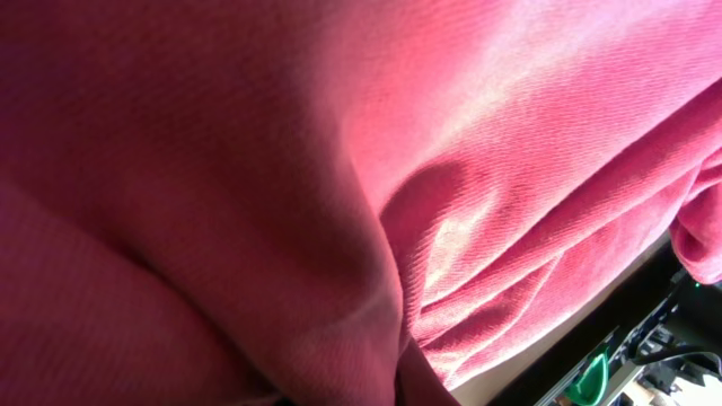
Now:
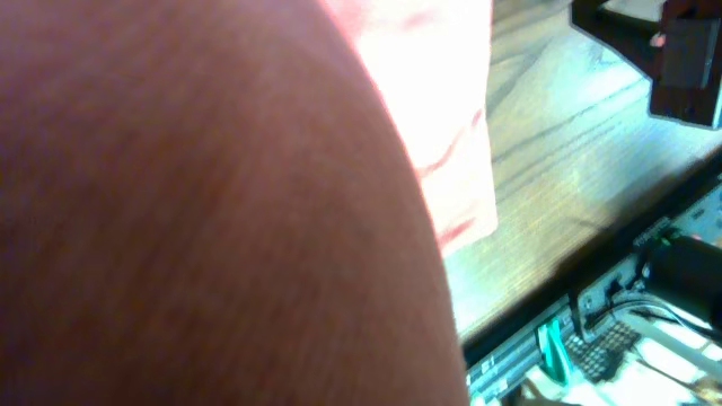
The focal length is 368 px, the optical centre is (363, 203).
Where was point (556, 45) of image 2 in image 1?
out of view
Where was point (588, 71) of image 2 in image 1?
out of view
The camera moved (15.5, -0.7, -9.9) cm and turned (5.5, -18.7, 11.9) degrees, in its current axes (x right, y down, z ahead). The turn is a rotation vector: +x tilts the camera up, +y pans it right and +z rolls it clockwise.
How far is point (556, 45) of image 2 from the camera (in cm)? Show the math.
In image 1: out of view, so can't triangulate
Estimated depth ≈ 24.5 cm
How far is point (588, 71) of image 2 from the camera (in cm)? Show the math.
In image 1: out of view, so can't triangulate
Estimated depth ≈ 26.4 cm
